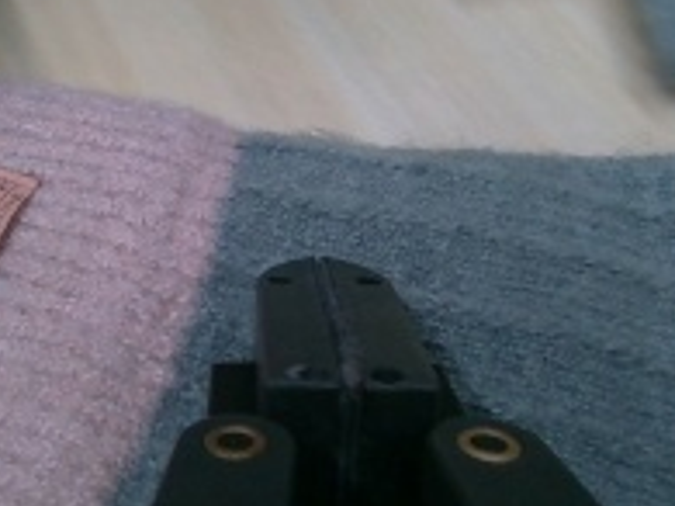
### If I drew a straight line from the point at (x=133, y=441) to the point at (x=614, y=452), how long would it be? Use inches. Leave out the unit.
2.6

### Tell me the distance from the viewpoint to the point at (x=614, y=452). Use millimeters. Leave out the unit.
94

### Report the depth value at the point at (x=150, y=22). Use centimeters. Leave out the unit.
14.5

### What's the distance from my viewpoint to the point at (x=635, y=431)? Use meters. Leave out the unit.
0.095

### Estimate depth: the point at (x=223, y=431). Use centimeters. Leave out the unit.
7.1

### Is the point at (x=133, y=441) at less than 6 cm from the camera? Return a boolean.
False

